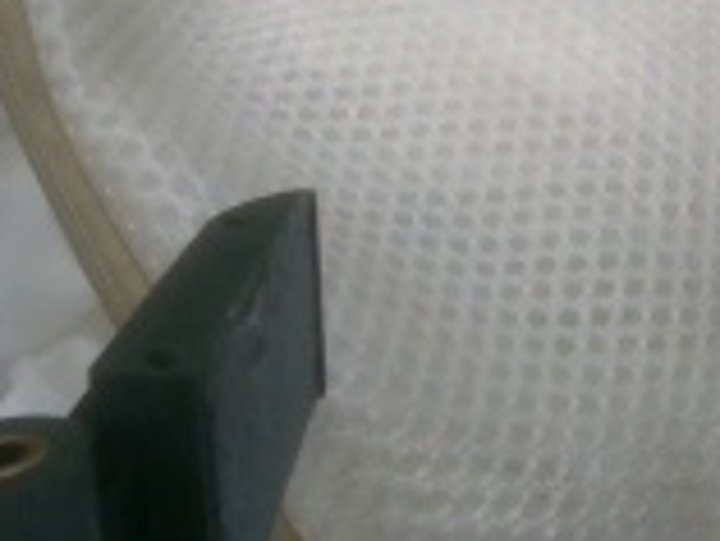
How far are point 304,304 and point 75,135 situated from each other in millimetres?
45

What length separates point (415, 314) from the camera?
0.119 metres

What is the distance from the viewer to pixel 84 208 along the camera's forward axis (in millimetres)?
121

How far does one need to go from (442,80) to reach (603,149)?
25 millimetres

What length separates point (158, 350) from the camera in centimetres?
7.3

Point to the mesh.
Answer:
(607, 194)

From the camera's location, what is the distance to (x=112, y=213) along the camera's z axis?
120mm

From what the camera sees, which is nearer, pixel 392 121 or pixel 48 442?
pixel 48 442

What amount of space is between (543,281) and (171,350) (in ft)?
0.200

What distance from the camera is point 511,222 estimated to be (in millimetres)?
126

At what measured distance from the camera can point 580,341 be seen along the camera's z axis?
0.118 m

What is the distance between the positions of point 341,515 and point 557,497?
24 mm

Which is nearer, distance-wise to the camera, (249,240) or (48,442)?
(48,442)

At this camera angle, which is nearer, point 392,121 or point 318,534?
point 318,534

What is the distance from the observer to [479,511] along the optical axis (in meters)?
0.106

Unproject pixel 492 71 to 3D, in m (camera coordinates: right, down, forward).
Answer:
(0.020, -0.029, 0.143)

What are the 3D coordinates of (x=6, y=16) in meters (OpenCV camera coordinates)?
(-0.046, -0.034, 0.137)

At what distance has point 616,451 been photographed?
11.3cm
